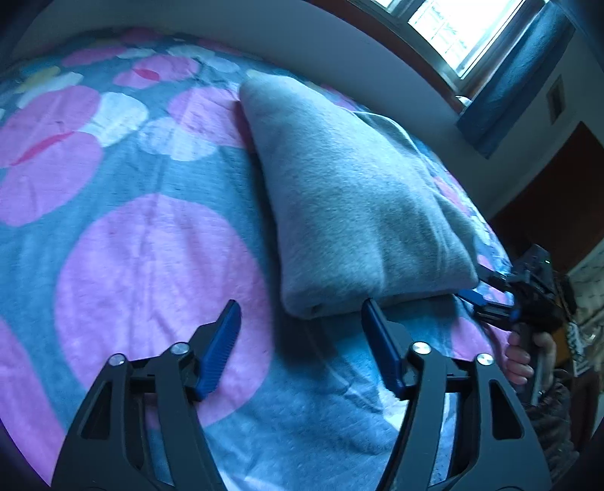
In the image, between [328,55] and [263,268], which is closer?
[263,268]

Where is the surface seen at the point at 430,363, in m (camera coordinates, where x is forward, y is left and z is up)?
(0.064, -0.044, -0.040)

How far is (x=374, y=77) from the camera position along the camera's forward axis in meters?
0.600

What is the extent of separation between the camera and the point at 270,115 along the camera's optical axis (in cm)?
18.8

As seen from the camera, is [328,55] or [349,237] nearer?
[349,237]

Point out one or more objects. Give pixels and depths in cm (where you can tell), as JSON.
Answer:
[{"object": "folded grey fleece garment", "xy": [351, 196], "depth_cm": 12.9}, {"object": "bedspread", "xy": [151, 264], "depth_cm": 11.3}, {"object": "dark door", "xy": [555, 189]}]

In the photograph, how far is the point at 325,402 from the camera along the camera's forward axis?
111mm

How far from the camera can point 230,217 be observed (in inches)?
6.39

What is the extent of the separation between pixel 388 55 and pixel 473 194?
135.6cm

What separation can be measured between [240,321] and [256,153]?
0.571 feet

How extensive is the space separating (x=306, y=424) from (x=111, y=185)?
0.657ft

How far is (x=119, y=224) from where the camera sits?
0.114 m

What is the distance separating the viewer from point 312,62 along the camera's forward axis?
0.529m

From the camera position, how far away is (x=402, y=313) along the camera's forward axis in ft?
0.640

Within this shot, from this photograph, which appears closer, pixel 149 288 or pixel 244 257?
pixel 149 288

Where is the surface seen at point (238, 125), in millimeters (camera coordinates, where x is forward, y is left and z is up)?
(242, 75, 141)

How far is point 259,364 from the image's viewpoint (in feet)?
0.364

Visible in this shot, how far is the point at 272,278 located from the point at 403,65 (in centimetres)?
85.6
